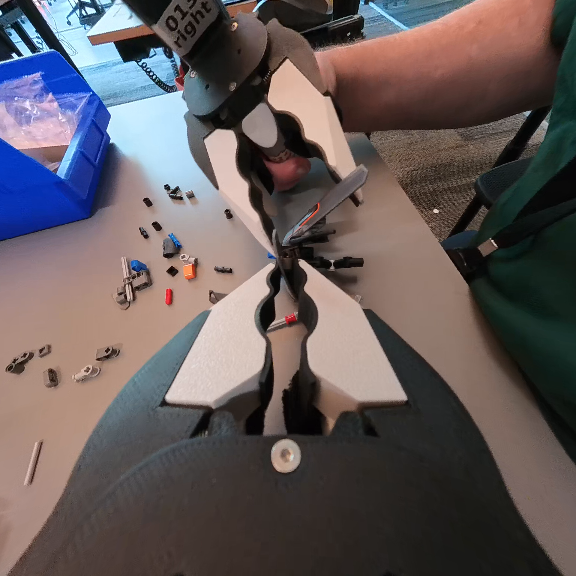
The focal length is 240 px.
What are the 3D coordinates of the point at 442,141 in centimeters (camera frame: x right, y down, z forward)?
(93.6, -89.0, 146.5)

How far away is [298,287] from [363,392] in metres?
0.068

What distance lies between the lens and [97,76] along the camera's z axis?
2.698 m

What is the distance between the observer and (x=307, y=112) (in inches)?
5.66

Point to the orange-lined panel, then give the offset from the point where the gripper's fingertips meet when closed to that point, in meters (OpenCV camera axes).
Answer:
[327,202], offset (0.022, -0.033, -0.014)

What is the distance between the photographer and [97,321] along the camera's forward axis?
0.706ft

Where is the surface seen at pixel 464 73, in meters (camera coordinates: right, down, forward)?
(0.160, -0.195, 0.219)

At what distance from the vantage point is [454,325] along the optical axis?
177 mm

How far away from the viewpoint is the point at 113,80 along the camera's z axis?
258.0 centimetres

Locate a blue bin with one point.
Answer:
(46, 149)

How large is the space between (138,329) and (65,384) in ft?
0.208

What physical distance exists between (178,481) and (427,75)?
0.327 meters

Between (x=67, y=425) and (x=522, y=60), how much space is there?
0.468m

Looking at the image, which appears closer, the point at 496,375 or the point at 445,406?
the point at 445,406

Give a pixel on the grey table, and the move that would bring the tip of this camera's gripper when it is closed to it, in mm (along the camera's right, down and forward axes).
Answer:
(78,311), offset (-194, 37, 71)

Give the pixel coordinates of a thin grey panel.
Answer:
[285, 282]

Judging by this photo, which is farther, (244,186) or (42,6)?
(42,6)

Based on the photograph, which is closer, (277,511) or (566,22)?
(277,511)

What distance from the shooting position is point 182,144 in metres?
0.353

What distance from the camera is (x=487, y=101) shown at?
0.235m

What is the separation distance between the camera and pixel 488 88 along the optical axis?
0.741 ft
